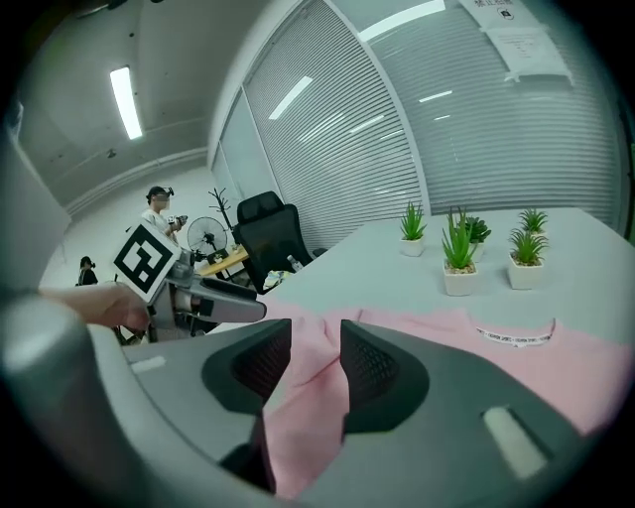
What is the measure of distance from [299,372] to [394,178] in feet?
2.625

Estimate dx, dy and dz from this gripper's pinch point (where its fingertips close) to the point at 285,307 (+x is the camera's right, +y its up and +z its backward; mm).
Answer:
(-69, -83, -226)

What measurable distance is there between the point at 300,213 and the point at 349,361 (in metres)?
1.238

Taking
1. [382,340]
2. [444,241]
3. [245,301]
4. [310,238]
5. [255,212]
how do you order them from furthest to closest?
1. [310,238]
2. [255,212]
3. [444,241]
4. [245,301]
5. [382,340]

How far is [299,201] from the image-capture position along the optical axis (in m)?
1.195

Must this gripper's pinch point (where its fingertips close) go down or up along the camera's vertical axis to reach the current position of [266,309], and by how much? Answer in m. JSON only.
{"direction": "down", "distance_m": 0.023}

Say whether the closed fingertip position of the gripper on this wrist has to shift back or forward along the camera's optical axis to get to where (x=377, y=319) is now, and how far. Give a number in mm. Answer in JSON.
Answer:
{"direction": "forward", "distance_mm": 108}

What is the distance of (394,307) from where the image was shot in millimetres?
224

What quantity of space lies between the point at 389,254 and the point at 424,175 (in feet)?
1.491

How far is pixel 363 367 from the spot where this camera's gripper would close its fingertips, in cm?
5.1

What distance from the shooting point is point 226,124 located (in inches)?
56.46

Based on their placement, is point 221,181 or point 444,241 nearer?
point 444,241

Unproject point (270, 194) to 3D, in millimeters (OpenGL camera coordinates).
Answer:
(-352, 401, -1050)

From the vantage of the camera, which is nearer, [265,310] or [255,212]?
[265,310]

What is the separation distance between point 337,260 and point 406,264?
0.210 metres

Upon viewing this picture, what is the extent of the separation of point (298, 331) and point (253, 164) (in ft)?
5.569

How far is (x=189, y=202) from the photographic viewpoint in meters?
2.365

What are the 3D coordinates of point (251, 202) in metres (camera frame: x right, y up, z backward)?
(-0.490, 0.341, -1.030)

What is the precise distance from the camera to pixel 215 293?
0.150 metres

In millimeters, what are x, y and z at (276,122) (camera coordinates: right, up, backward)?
(-323, 985, -941)

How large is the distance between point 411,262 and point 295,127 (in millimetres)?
1092

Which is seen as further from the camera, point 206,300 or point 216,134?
point 216,134

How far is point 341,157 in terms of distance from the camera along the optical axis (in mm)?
770

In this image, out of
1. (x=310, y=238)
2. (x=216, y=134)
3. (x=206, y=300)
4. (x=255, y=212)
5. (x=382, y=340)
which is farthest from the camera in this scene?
(x=216, y=134)

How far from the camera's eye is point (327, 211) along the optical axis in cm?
103.6

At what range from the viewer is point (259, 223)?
42.95 inches

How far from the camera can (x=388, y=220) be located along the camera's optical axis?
702 millimetres
